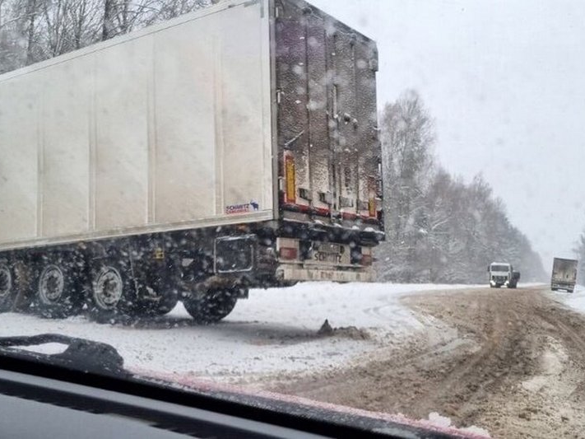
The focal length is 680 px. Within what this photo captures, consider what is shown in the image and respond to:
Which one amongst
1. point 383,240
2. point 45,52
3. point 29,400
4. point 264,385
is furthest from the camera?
point 45,52

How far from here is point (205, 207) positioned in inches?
310

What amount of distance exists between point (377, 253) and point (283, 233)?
3169 mm

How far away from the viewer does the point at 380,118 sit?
1061 cm

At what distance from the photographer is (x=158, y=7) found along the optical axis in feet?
61.8

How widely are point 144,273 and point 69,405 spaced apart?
709 centimetres

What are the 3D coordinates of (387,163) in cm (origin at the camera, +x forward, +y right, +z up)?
(1207, 168, 99)

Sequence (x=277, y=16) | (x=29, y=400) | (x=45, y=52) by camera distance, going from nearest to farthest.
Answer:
(x=29, y=400), (x=277, y=16), (x=45, y=52)

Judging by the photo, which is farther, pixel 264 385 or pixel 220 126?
pixel 220 126

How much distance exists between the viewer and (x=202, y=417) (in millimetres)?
1836

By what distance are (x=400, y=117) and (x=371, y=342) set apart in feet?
27.7

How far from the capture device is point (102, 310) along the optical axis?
929cm

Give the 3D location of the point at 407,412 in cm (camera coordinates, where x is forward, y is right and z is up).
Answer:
(453, 77, -128)

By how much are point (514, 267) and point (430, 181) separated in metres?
8.87

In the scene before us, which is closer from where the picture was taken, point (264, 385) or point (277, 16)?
point (264, 385)

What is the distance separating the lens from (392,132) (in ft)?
44.8

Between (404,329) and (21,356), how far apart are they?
8070mm

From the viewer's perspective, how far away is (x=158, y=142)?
27.6ft

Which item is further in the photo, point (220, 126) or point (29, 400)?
point (220, 126)

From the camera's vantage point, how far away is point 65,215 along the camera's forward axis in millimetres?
9709

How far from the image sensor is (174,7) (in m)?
18.6

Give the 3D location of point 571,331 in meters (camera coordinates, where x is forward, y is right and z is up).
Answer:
(10.55, 4.34, -1.74)

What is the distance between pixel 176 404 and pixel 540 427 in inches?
119
